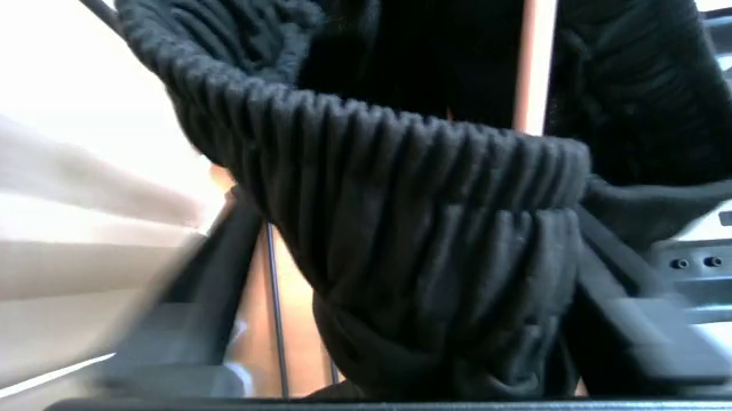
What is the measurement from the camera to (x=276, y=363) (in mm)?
1229

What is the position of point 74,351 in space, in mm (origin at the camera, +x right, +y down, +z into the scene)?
(-474, 236, 605)

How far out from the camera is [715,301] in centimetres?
30.6

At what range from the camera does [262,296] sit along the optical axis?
1259mm

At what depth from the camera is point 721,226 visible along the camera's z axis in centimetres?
31.6

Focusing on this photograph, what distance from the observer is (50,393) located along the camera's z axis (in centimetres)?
53.8

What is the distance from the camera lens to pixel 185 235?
1021mm

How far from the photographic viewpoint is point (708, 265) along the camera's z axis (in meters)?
0.32

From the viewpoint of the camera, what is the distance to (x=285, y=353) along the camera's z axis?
1.23m

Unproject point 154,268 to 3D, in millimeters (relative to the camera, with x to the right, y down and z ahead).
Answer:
(-483, 141, 858)

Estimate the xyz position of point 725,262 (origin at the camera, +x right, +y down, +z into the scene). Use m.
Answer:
(0.316, 0.046, 0.318)

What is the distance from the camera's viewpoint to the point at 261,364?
1.23 metres
